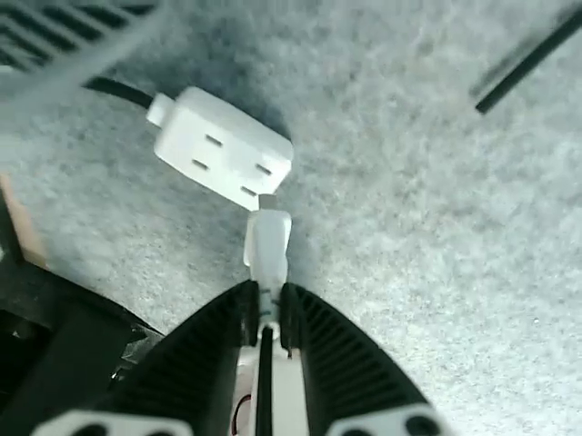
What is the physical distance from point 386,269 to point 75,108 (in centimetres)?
16.0

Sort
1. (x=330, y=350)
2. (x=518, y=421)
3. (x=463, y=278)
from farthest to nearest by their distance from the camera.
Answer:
(x=518, y=421) > (x=463, y=278) > (x=330, y=350)

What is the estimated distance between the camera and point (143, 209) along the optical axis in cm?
19.4

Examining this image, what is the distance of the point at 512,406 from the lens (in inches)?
11.45

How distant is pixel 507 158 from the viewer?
0.578 ft

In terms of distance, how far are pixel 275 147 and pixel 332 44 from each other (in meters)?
0.043

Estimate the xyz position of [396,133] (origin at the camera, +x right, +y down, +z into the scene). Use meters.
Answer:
(0.039, -0.036, 0.170)

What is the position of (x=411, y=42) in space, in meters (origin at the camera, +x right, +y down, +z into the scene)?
(0.040, -0.064, 0.149)

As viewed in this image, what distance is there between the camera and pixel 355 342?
10.1 centimetres

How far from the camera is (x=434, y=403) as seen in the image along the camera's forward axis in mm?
288

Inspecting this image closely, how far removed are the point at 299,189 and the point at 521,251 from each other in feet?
0.384

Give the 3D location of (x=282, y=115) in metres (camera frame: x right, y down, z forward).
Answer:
(-0.008, -0.042, 0.166)

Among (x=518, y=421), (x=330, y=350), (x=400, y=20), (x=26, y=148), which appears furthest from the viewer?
(x=518, y=421)

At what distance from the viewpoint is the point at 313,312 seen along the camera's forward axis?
115 mm

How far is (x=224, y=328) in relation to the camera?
103mm

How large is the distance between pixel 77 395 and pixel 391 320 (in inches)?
6.58

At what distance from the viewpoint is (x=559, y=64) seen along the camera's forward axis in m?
0.153

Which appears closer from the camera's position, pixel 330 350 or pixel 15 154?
pixel 330 350

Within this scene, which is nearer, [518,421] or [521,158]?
[521,158]

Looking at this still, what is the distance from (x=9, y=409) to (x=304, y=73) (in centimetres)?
19.3

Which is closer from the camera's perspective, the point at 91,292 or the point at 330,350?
the point at 330,350

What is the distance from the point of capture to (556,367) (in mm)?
264

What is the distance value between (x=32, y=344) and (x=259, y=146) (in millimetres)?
185
